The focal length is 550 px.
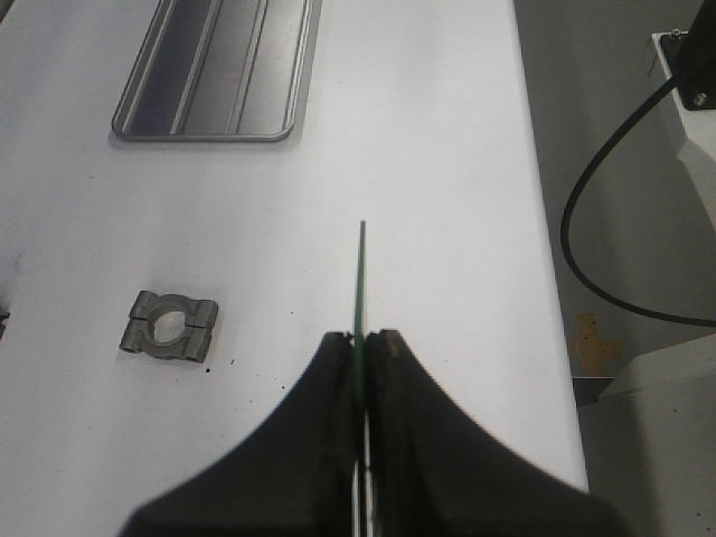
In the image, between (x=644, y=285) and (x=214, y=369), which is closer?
(x=214, y=369)

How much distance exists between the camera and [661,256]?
1.150 meters

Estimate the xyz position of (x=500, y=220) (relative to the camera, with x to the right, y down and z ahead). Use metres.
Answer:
(0.097, -0.015, 0.374)

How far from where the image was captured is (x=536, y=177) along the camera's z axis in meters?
0.392

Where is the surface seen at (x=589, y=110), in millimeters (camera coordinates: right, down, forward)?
(563, -326, 1351)

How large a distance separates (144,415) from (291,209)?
0.162 meters

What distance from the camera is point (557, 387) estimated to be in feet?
1.027

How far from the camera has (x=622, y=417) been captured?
28.32 inches

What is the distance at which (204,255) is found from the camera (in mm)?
377

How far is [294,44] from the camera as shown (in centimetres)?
48.1

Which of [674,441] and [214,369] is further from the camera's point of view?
[674,441]

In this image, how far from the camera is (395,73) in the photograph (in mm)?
457

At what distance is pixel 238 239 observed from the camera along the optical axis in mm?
382

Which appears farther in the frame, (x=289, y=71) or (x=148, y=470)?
(x=289, y=71)

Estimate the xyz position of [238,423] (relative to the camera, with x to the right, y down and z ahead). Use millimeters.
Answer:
(-69, 103, 316)

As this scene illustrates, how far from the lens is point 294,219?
38.8 cm

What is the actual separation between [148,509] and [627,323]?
116.1 centimetres

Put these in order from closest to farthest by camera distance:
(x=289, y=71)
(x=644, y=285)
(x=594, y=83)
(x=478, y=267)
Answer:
(x=478, y=267), (x=289, y=71), (x=644, y=285), (x=594, y=83)

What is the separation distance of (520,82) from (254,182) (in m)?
0.226

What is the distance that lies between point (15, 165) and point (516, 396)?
1.334 feet

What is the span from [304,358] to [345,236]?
9.0cm

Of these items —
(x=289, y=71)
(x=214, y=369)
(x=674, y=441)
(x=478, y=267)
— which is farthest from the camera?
(x=674, y=441)

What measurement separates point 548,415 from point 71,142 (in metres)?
0.402
